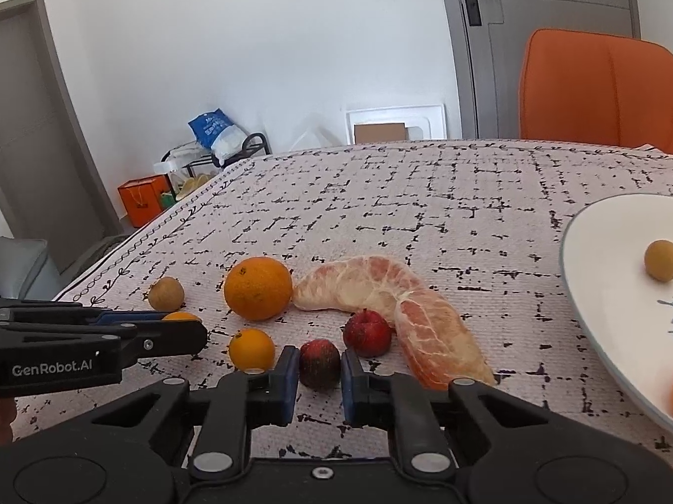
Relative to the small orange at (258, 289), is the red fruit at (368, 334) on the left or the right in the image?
right
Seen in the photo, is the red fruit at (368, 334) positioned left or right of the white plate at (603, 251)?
left
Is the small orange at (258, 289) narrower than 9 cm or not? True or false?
true
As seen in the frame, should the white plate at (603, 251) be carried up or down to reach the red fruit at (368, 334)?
down
